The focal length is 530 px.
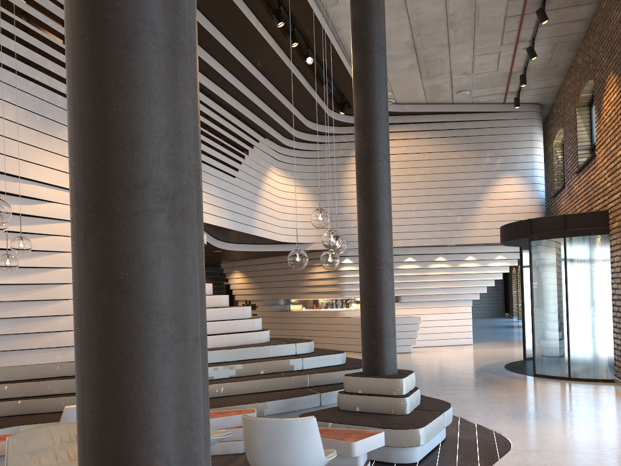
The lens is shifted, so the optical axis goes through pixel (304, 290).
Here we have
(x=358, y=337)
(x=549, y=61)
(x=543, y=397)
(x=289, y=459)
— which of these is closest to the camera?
(x=289, y=459)

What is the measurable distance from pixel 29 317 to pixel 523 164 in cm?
1170

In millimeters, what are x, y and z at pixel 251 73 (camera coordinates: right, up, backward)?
(-943, 3913, -9639)

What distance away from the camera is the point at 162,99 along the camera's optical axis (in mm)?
1445

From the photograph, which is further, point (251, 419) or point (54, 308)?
point (54, 308)

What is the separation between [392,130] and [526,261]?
4.62 metres

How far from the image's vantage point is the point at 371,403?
5456 mm

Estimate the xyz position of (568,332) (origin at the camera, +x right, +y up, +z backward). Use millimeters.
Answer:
(4396, -687, -8894)

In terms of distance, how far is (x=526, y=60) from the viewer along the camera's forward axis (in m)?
10.8

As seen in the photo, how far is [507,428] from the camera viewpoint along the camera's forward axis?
604 centimetres

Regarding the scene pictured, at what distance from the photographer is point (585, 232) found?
28.7ft

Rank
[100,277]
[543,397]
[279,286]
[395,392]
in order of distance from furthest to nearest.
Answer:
[279,286] > [543,397] > [395,392] > [100,277]

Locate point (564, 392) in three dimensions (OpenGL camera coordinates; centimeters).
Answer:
(385, -151, -791)

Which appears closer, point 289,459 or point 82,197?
point 82,197

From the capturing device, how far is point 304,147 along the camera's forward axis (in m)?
13.5

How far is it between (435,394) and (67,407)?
552 cm

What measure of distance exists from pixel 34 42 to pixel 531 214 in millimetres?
11443

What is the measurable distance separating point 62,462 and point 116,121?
9.63 feet

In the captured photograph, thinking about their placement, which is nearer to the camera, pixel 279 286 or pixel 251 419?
pixel 251 419

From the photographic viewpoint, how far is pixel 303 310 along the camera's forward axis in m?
15.9

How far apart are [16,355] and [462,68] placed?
982 cm

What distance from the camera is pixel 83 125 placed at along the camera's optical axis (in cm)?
142

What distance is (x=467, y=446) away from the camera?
5422 mm
